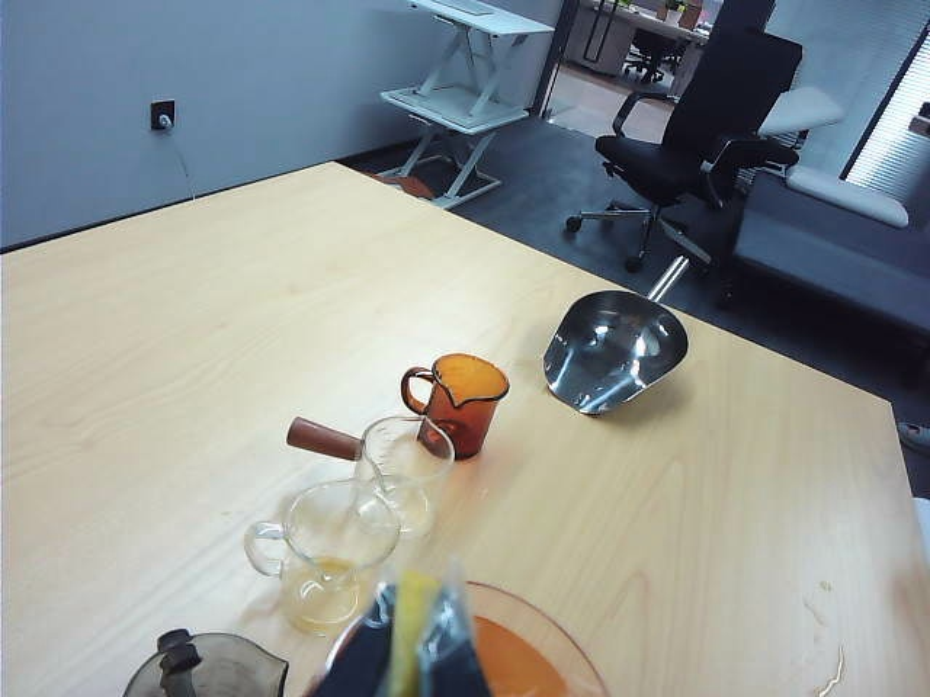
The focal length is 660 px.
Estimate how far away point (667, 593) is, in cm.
44.8
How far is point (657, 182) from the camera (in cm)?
285.8
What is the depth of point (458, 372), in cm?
49.2
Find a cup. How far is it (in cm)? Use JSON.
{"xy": [467, 392], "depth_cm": 47.4}
